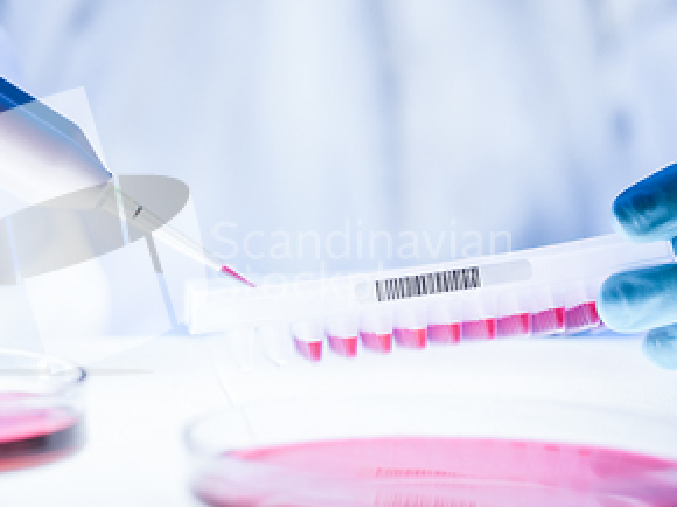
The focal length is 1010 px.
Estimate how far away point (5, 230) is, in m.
0.293
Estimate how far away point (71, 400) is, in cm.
20.7
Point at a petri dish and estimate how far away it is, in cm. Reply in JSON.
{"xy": [456, 468], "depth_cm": 19.8}
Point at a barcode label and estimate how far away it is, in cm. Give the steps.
Location: (428, 283)
Edge pixels: (374, 290), (479, 276)
Span in pixels = √((479 − 374)² + (290 − 276)²) = 106 px
True span ≈ 2.4 cm
Distance = focal length × true span / span in pixels = 1010 × 2.4 / 106 = 22.9 cm
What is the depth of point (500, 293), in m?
0.227
